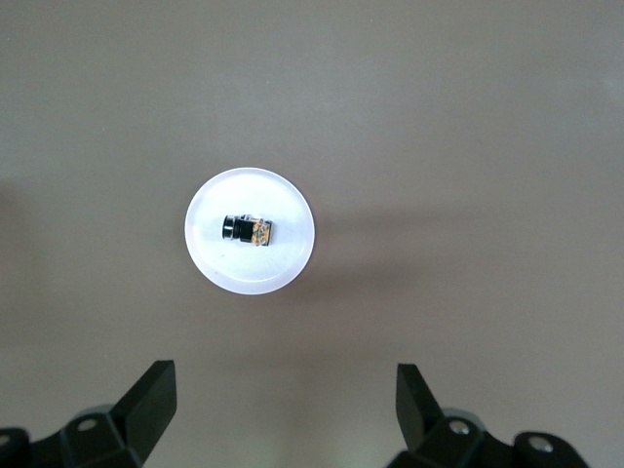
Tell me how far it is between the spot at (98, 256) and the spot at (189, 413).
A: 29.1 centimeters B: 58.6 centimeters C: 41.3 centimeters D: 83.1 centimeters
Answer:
A
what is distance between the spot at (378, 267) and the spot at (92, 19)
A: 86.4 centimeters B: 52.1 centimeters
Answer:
B
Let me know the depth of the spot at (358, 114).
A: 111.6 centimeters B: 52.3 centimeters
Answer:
B
